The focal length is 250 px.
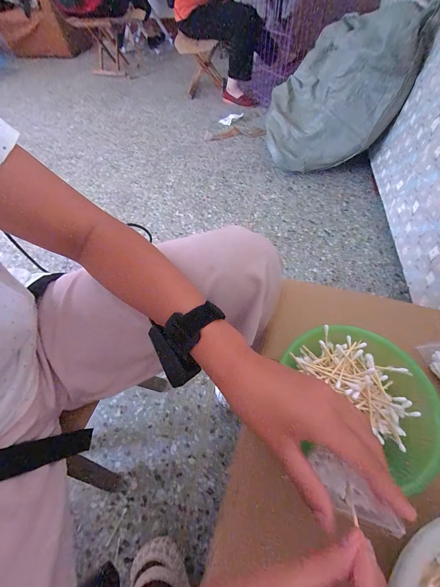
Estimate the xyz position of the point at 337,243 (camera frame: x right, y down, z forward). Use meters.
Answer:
(0.495, -0.211, 1.012)

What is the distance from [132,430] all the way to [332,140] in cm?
137.1

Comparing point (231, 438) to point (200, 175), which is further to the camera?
point (200, 175)

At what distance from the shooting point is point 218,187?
1.254 metres

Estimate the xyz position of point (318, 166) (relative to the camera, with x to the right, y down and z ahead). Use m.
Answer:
(0.489, -0.626, 1.188)

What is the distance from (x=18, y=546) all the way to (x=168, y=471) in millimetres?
448

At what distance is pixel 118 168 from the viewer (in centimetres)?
139.2

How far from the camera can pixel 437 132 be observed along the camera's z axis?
70.7 cm

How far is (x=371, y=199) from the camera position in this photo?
1126mm

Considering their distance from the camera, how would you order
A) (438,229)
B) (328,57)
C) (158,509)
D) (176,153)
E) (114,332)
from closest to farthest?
(114,332)
(158,509)
(438,229)
(328,57)
(176,153)

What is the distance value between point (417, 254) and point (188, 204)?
3.120 feet

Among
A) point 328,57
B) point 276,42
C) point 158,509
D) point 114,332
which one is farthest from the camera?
point 276,42

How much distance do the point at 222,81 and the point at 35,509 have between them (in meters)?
2.462

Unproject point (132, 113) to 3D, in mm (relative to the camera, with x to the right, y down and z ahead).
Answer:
(-626, -1298, 1769)

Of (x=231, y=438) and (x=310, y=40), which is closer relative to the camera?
(x=231, y=438)

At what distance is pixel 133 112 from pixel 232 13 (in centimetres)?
87.5

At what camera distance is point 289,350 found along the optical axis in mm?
286

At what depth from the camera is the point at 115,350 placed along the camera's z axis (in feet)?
1.210

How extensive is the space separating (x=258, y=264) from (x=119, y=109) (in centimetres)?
220.6

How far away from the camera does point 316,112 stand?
3.507 ft

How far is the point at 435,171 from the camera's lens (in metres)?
0.717

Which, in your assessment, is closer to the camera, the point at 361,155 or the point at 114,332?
the point at 114,332

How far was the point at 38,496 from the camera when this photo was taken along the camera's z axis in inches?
11.49
